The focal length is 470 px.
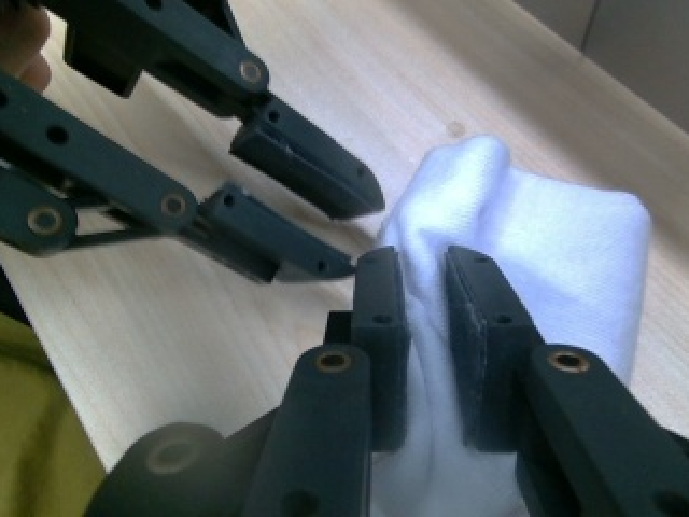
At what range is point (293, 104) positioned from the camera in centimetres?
17.2

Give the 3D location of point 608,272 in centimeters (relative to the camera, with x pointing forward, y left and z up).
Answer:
(8.5, -5.0, -0.3)

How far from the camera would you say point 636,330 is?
8.6 cm

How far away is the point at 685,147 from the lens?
0.134 meters

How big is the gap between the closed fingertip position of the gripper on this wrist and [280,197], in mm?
68

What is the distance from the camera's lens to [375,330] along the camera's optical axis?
0.225ft

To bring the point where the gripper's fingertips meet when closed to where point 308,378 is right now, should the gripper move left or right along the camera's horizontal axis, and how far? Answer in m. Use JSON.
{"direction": "left", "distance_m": 0.022}

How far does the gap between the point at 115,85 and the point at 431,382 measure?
11.7 centimetres

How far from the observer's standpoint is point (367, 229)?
0.150 meters

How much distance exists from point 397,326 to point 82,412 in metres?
0.126

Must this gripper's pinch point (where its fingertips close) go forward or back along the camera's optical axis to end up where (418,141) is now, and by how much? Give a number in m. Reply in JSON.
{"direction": "forward", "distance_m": 0.045}

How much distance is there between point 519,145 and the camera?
147 millimetres

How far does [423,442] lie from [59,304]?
139 mm

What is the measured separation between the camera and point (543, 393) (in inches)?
2.30

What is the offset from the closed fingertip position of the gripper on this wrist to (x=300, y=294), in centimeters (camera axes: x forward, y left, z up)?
(3.6, 3.1, -0.5)

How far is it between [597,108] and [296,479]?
5.83 inches

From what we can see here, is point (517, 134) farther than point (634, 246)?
Yes

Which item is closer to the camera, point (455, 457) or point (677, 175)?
point (455, 457)

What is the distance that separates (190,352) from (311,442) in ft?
0.355

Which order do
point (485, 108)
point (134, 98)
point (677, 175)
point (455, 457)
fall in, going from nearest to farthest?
point (455, 457)
point (677, 175)
point (485, 108)
point (134, 98)

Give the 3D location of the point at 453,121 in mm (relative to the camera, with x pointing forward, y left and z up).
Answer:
(155, -37, 46)

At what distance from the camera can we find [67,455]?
0.202m

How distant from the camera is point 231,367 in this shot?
0.145 m

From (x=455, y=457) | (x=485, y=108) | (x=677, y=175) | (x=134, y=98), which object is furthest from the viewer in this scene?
(x=134, y=98)

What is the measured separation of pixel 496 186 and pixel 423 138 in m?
0.069

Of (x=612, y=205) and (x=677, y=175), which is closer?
(x=612, y=205)

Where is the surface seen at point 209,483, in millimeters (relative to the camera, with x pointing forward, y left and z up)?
(52, 15, -25)
